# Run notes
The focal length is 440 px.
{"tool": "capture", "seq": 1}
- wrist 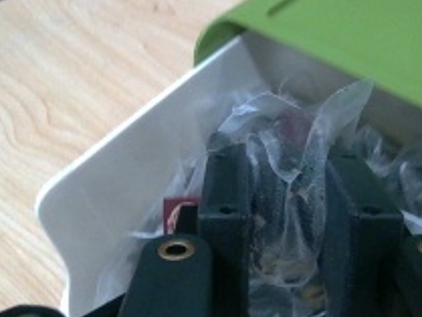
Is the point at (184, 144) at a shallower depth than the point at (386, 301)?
nope
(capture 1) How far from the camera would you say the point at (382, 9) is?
Its depth is about 17.8 cm.
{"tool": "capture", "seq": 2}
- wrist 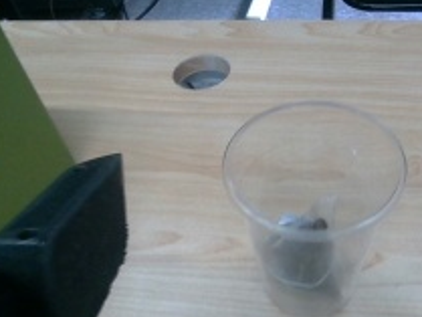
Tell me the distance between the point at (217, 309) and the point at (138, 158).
About 13.0 cm.
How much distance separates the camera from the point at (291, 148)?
19.8 cm from the camera.
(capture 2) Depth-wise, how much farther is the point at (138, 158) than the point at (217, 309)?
About 8.7 cm.
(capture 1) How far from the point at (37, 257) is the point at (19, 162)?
About 8.1 cm, straight-line.
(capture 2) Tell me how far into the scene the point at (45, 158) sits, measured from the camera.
The depth is 28.4 cm.
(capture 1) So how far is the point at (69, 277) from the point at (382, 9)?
16.3 cm or so.
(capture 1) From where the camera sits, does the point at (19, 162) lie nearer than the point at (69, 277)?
nope
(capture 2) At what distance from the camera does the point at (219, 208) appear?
Maybe 27.7 cm.
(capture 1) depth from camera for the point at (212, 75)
The camera is 18.3 cm from the point at (212, 75).
